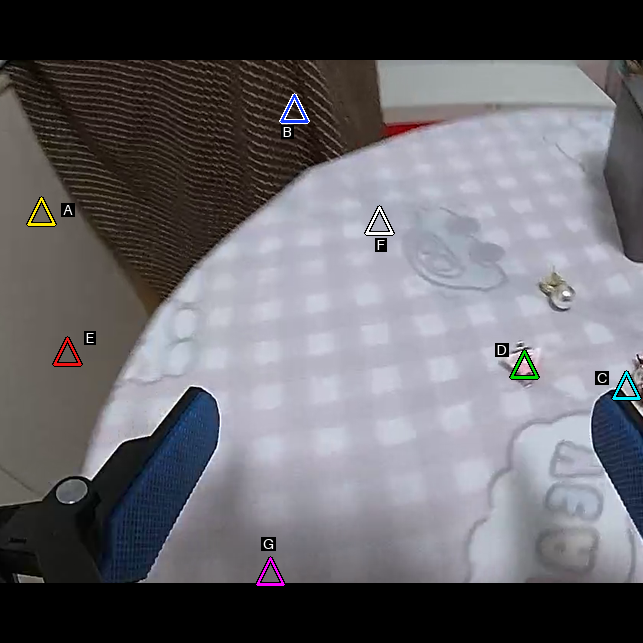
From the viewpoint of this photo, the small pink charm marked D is 176 millimetres away.
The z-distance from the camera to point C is 163 millimetres.
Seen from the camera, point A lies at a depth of 672 millimetres.
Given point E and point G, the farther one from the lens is point E.
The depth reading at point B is 560 millimetres.
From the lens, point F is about 254 millimetres away.
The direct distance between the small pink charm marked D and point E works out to 776 millimetres.
